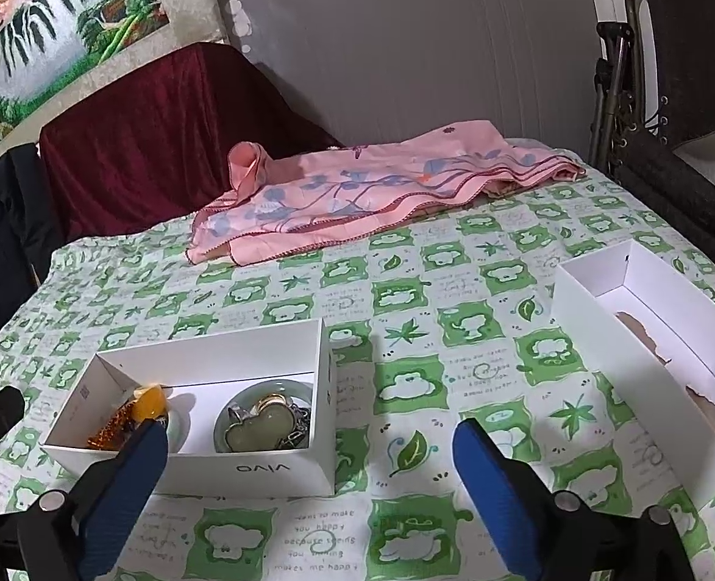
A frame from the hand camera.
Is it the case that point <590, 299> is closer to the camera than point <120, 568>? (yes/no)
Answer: no
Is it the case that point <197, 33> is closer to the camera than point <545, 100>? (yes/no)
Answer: yes
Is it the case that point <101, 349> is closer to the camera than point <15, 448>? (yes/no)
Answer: no
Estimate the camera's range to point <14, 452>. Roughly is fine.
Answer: around 20 centimetres
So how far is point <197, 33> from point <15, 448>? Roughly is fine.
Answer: around 75 centimetres
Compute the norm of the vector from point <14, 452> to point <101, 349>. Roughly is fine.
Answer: around 15 centimetres
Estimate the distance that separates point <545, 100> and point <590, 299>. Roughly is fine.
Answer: around 66 centimetres
